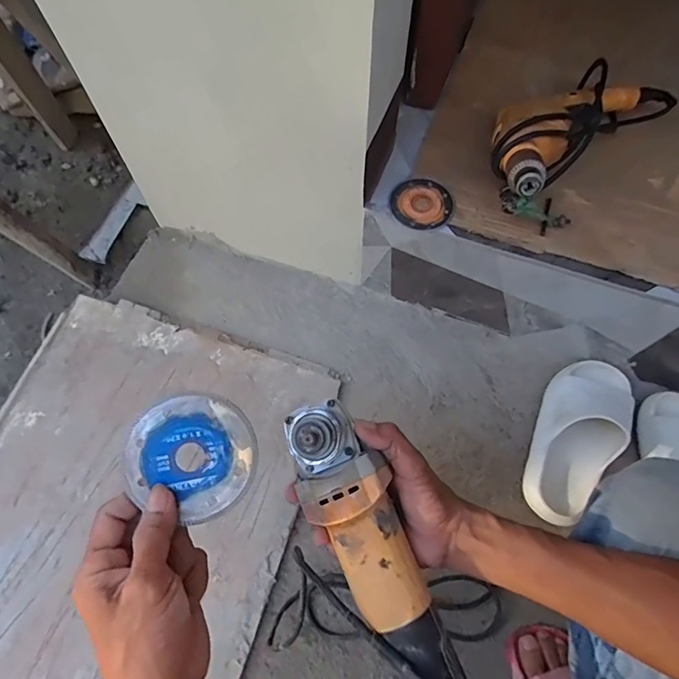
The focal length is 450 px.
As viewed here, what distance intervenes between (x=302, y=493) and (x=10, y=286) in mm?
1026

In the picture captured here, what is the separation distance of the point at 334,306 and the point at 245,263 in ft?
0.599

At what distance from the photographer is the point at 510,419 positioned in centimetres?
70.3

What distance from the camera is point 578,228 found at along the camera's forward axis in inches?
23.13

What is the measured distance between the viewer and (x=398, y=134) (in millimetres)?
660

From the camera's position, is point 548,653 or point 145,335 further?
point 145,335

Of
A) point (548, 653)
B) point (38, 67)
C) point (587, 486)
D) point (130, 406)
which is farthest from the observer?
point (38, 67)

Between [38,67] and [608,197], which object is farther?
[38,67]

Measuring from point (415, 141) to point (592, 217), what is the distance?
262 mm

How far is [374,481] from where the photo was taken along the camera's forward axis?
0.333 meters

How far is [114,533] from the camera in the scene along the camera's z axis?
298 millimetres

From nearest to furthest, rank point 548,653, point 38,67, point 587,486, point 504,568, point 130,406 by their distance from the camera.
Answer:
point 504,568 < point 548,653 < point 587,486 < point 130,406 < point 38,67

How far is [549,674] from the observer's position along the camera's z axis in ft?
1.785

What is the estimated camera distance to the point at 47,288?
101.2 centimetres

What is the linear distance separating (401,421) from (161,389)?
378 millimetres

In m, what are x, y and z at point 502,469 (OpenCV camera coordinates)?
(0.243, 0.193, 0.672)

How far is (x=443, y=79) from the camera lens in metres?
0.664

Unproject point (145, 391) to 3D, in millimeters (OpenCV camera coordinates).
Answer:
(-302, 81, 703)

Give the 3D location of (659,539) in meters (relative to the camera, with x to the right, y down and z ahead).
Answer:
(0.241, 0.151, 0.341)

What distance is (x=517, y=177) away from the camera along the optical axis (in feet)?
1.669

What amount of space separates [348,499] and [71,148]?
1.168 m

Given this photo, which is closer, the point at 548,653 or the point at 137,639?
the point at 137,639

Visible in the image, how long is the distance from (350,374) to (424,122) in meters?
0.396
